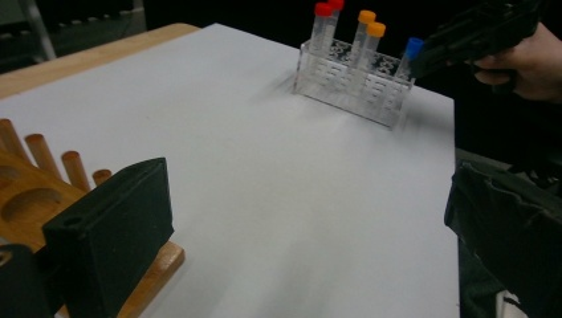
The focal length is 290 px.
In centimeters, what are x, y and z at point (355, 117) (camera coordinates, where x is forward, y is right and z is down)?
(41.1, 10.7, -6.0)

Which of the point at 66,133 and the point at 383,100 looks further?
the point at 383,100

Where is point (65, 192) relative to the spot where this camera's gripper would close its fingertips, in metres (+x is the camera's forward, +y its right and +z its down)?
(0.030, -0.118, 0.009)

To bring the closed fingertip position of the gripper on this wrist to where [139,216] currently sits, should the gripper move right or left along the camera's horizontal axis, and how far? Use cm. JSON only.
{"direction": "left", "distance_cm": 4.5}

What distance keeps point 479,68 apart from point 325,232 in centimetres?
28.4

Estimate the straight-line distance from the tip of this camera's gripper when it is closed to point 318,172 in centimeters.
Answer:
19.9

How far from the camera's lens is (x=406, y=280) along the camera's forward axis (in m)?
0.23

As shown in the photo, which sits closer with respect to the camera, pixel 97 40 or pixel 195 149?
pixel 195 149

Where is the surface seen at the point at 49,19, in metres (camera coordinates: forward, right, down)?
(1.837, -1.488, -0.904)

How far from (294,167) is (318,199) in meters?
0.05

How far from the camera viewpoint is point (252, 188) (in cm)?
28.0

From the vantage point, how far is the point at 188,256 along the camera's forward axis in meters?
0.22

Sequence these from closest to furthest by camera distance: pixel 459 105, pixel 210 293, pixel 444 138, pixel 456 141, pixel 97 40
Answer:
pixel 210 293 → pixel 444 138 → pixel 459 105 → pixel 456 141 → pixel 97 40

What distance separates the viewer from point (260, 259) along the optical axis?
0.23 m

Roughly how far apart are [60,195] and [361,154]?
0.29 meters

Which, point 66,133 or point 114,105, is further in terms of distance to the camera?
point 114,105

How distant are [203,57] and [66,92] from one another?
0.685 ft

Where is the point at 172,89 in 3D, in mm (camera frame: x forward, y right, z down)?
(395, -149, -97)

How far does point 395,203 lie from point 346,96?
0.17 meters

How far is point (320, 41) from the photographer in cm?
38.6

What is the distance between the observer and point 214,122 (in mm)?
352

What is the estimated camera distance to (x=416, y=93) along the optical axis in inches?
19.78

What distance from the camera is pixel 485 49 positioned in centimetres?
30.3

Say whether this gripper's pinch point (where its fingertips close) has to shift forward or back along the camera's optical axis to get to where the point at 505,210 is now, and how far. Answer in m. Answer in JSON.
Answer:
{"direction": "back", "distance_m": 0.047}

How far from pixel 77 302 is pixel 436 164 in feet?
1.23

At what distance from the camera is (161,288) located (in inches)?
7.67

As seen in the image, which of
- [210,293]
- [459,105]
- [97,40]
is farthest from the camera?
[97,40]
